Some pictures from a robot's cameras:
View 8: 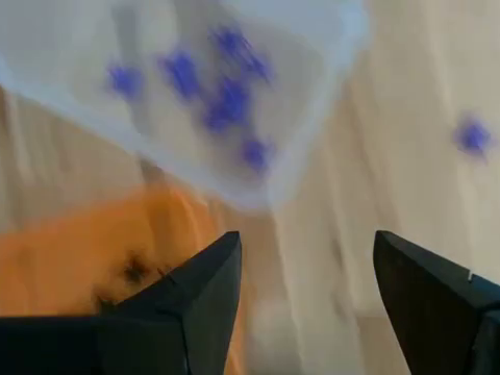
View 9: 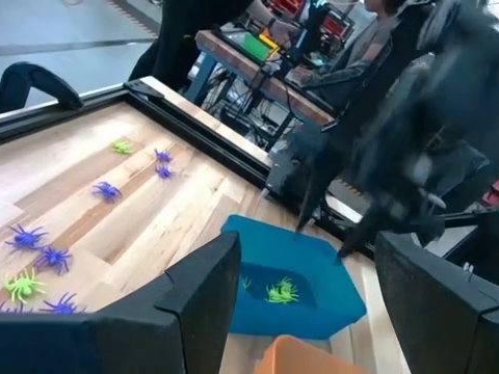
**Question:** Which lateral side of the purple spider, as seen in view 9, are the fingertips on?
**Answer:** Right

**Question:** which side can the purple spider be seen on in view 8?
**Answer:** Left

